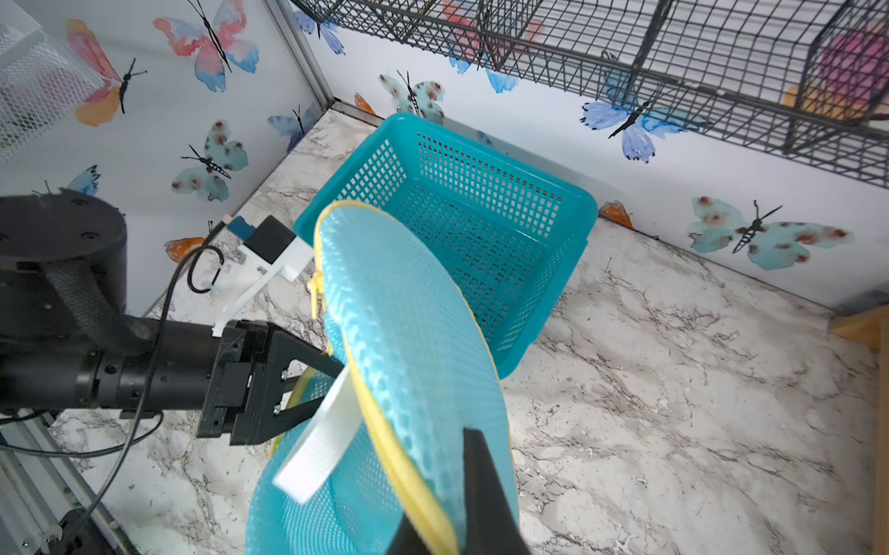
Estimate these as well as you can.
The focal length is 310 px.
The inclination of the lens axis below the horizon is 66 degrees.
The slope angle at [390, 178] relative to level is 75 degrees.
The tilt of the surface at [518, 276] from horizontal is 3 degrees.
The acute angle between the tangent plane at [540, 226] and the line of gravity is 16 degrees.
